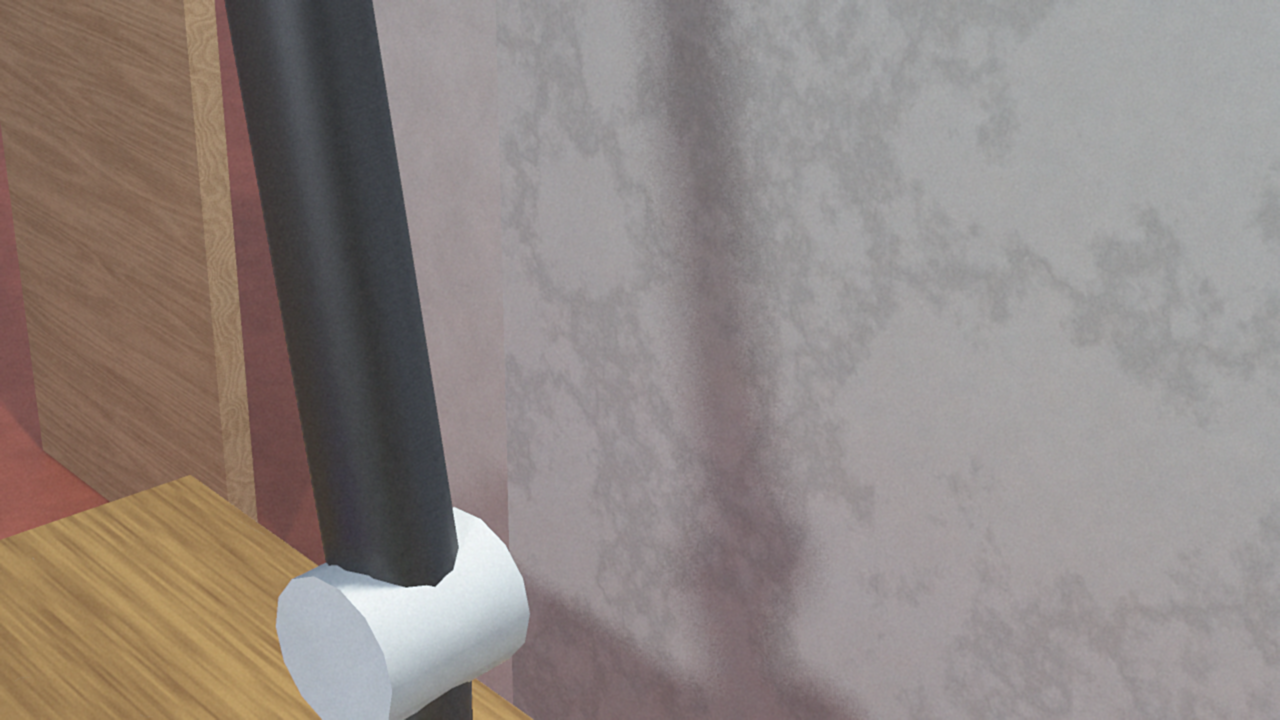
The point at [380, 15] has a depth from the camera of 187 cm.
The point at [407, 630] has a depth from the camera of 62 cm.
The point at [1035, 59] has a depth from the camera of 88 cm.
The point at [1137, 78] has a depth from the camera of 84 cm.
The point at [674, 717] has a depth from the camera of 122 cm.
The point at [445, 577] has a depth from the camera of 63 cm.
